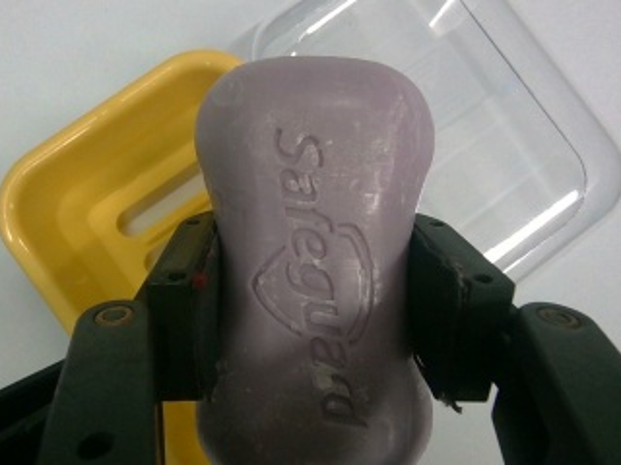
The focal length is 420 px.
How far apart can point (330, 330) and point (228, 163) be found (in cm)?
3.3

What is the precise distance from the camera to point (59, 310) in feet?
0.393

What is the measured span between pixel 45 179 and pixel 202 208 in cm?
5.3

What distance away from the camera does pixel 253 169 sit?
68mm

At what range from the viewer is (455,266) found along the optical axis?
0.072 meters

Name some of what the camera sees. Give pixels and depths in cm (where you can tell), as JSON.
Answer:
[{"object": "soap bar", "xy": [315, 243], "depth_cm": 6.8}, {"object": "yellow soap dish", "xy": [78, 217], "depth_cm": 14.4}, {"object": "clear lid", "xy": [521, 146]}]

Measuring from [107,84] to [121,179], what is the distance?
41mm

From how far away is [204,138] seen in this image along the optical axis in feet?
0.244

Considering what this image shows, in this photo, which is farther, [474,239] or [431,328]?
[474,239]

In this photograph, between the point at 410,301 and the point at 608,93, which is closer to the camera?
the point at 410,301

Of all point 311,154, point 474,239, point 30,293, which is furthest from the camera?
point 474,239

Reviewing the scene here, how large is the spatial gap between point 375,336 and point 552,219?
13.9 centimetres

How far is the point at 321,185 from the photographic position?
0.223 feet

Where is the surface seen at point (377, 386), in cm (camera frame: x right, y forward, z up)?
(1.1, 7.2, -2.6)

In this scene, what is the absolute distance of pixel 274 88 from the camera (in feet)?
0.228

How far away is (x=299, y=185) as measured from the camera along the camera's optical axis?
0.223 feet

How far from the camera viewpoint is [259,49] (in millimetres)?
165

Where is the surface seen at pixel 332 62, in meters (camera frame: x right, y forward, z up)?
(0.004, 0.073, 0.029)
